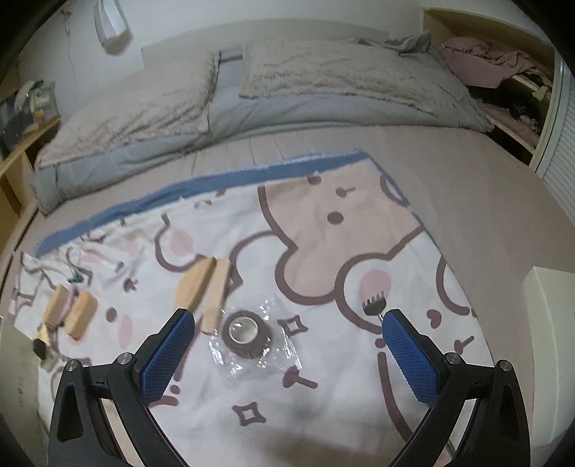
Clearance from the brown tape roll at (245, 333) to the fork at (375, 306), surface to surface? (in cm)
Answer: around 10.5 centimeters
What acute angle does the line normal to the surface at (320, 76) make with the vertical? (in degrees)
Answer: around 58°
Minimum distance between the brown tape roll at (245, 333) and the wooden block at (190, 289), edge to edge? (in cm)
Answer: around 5.4 centimeters
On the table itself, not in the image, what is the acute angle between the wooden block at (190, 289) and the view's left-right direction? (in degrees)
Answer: around 75°
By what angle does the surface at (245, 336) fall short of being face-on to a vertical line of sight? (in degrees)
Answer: around 1°
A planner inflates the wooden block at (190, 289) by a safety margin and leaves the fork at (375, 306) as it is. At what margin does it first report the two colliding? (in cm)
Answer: around 18.5 centimeters
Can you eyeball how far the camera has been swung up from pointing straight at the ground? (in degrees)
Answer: around 42°
